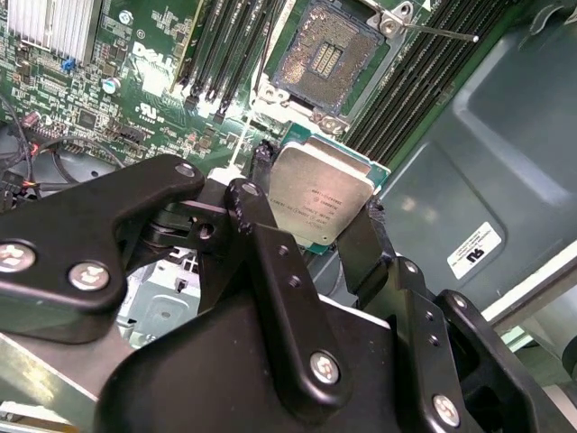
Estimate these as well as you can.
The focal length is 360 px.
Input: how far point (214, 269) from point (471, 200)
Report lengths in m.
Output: About 0.154 metres
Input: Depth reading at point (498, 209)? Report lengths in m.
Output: About 0.177 metres
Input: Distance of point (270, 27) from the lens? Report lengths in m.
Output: About 0.217 metres
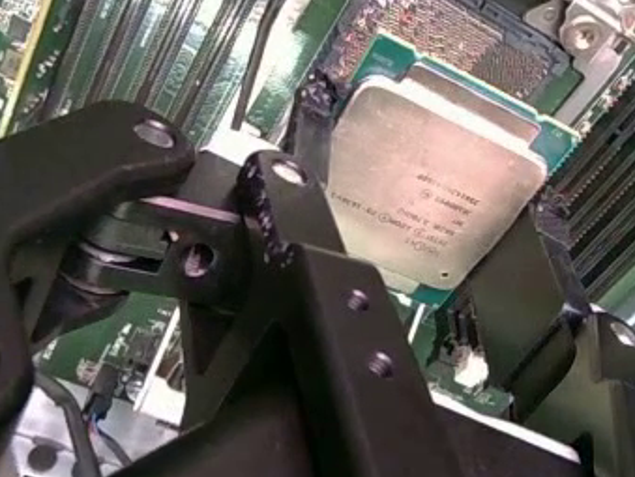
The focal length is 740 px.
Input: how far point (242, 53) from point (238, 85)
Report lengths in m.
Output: About 0.008 metres
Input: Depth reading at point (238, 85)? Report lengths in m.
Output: About 0.178 metres
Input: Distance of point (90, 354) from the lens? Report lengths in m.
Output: About 0.240 metres
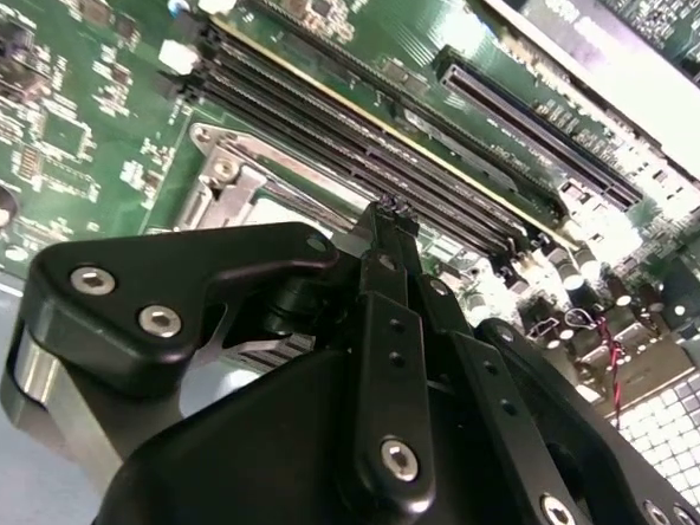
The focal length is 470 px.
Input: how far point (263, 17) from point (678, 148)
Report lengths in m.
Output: About 0.113 metres
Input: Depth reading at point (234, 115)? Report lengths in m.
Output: About 0.161 metres
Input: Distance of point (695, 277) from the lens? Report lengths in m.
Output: About 0.191 metres
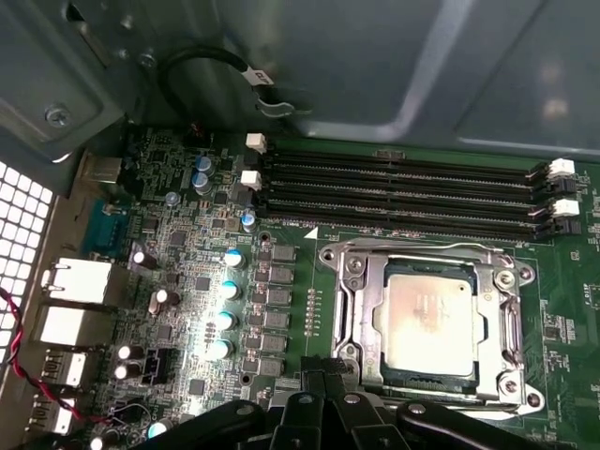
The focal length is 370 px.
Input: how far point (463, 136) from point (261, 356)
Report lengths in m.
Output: About 0.146 metres
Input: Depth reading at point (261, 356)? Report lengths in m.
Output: About 0.165 metres
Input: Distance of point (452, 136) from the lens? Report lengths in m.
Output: About 0.187 metres
